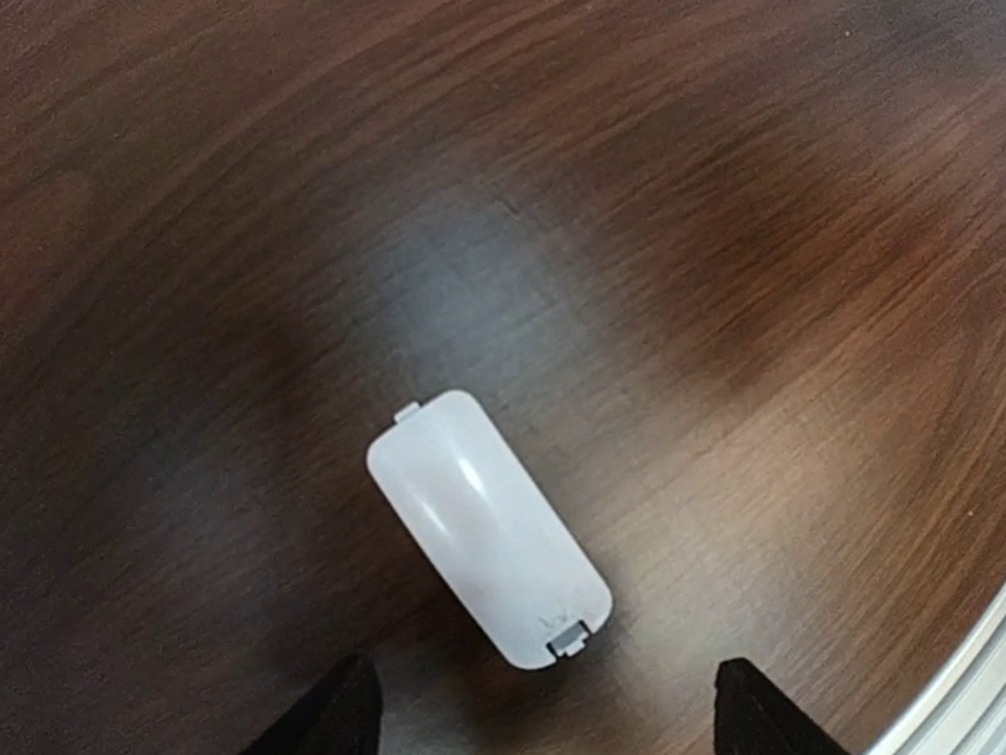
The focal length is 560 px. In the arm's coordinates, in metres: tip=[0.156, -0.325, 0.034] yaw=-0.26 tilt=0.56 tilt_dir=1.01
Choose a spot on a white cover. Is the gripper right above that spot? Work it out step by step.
White cover: at (488, 527)
Where the gripper would land: (529, 654)
Error right in the picture: about -0.009 m
Error up in the picture: about 0.029 m
Picture right, in the arm's axes = (cos(yaw), sin(yaw)) = (cos(-0.26), sin(-0.26)) = (0.966, -0.257)
Picture up, in the arm's axes = (-sin(yaw), cos(yaw)) = (0.257, 0.966)
Move = error right * picture right + error up * picture up = -0.009 * (0.966, -0.257) + 0.029 * (0.257, 0.966) = (-0.001, 0.030) m
New position = tip + move = (0.156, -0.325) + (-0.001, 0.030) = (0.155, -0.295) m
Length of the move = sqrt((-0.001)^2 + 0.030^2) = 0.030 m
Lined up (within 0.02 m)? 0.030 >= 0.02, so no
